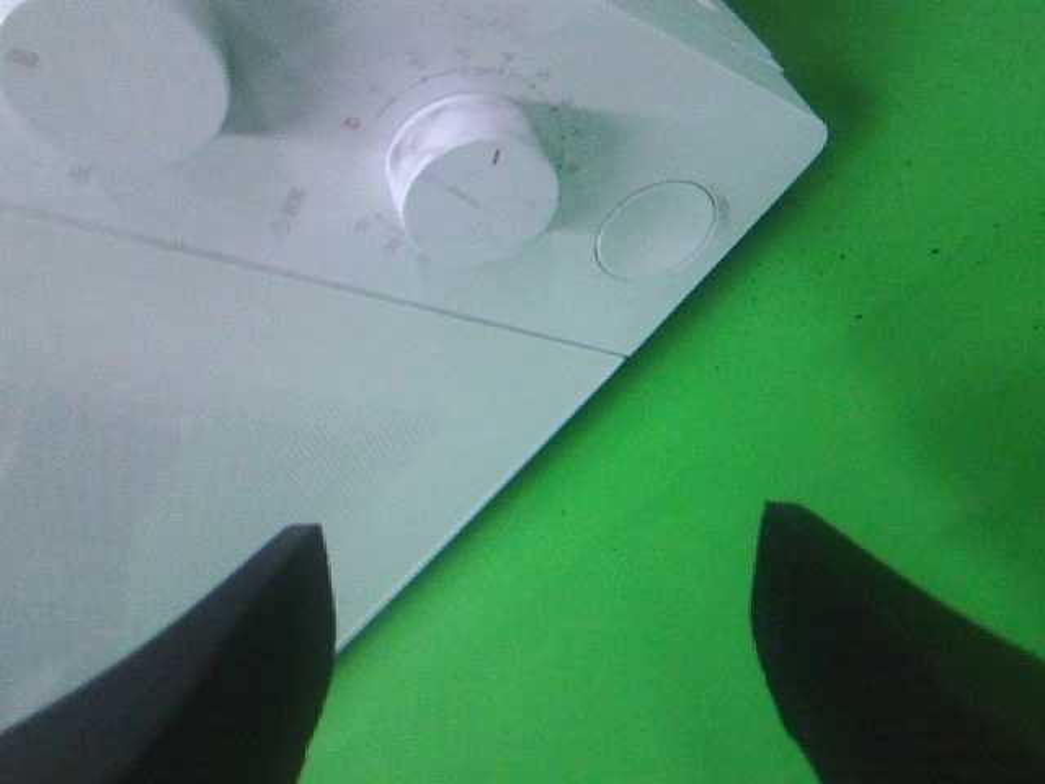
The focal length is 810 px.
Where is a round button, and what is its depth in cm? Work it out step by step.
Position in the image: (657, 229)
Edge pixels: (597, 241), (716, 219)
Apparent size = √((716 - 597)² + (241 - 219)²) = 121 px
True size ≈ 3.5 cm
Distance from the camera = focal length × true size / apparent size = 810 × 3.5 / 121 = 23.4 cm
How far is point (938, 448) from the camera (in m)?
0.20
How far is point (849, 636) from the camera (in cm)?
9.2
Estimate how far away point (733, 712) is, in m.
0.22
